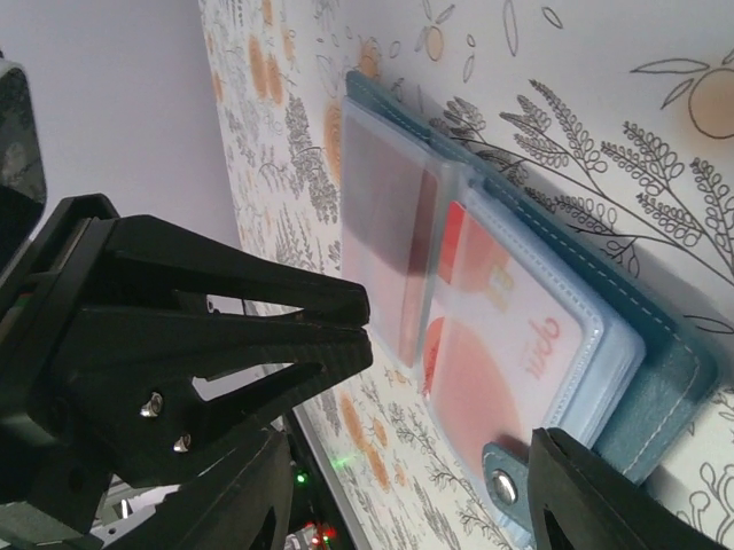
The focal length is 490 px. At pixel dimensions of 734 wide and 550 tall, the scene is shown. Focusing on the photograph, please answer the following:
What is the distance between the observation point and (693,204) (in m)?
0.083

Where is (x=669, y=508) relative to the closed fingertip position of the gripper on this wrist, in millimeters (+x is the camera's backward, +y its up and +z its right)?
(-9, -17, 58)

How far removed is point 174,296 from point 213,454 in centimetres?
5.2

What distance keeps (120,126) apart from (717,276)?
0.597 metres

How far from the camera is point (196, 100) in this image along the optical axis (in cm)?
56.9

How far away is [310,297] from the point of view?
0.158 m

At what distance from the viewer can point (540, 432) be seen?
89 millimetres

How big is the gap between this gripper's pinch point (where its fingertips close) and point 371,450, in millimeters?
236

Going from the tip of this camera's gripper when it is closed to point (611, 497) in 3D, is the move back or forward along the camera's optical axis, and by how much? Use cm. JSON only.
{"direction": "back", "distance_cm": 3.3}

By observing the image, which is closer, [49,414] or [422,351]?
[49,414]

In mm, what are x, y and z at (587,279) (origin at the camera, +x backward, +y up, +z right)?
(-103, -1, 48)

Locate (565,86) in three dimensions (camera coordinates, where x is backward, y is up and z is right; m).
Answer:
(-0.103, 0.041, 0.043)

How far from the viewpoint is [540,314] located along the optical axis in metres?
0.109

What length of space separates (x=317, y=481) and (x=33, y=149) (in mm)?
433

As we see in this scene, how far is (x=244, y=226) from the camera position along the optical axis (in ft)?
1.851

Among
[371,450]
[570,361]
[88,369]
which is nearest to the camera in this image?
[570,361]

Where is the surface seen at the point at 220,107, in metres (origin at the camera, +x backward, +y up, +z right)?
(-0.513, 0.171, -0.147)

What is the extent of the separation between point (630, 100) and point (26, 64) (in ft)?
1.894

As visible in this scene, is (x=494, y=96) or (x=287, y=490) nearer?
(x=287, y=490)

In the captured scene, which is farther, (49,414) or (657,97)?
(49,414)

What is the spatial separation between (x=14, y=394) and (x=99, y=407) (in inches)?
0.78

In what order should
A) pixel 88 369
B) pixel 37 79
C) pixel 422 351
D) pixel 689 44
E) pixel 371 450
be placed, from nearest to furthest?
pixel 689 44 → pixel 88 369 → pixel 422 351 → pixel 371 450 → pixel 37 79

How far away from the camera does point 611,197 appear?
3.89 inches

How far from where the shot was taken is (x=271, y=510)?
0.275 feet

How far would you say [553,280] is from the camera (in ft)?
0.342

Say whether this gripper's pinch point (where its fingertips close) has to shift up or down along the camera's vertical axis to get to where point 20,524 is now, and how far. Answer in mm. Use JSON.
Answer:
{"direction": "down", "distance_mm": 30}

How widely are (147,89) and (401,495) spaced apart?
1.606 feet
